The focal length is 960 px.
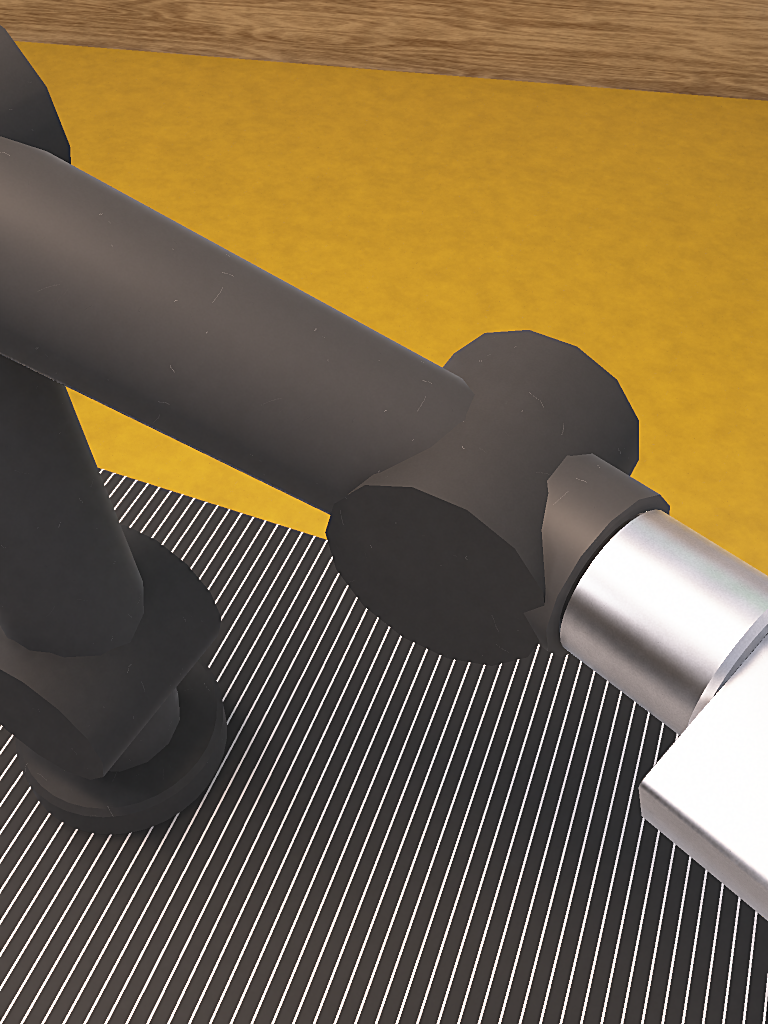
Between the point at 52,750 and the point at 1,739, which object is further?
the point at 1,739

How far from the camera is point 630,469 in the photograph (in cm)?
45.0

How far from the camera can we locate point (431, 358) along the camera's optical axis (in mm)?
2222

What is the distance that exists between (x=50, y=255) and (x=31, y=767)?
0.39 meters

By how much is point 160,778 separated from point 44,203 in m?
0.39

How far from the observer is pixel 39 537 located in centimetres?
46.7

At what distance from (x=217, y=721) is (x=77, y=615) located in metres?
0.17

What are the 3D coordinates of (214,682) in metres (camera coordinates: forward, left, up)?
(0.673, 0.119, -0.119)

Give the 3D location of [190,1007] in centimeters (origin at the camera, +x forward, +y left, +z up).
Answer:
(56.6, 11.4, -29.2)

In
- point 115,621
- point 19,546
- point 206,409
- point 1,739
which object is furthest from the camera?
point 1,739

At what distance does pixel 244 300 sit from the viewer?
37.5 centimetres

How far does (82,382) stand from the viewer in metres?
0.38

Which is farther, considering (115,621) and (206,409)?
(115,621)

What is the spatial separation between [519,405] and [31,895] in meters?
0.45

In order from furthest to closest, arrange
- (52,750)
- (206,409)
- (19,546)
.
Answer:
(52,750) > (19,546) > (206,409)

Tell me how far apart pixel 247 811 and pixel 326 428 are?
359mm

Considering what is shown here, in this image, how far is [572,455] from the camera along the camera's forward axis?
15.84 inches

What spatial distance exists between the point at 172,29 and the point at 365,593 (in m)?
3.24

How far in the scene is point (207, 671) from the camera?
0.68 m

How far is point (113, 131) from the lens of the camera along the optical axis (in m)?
2.87

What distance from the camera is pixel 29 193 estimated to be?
1.158 feet

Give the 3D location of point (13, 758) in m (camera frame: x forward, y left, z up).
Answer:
(0.666, 0.257, -0.171)
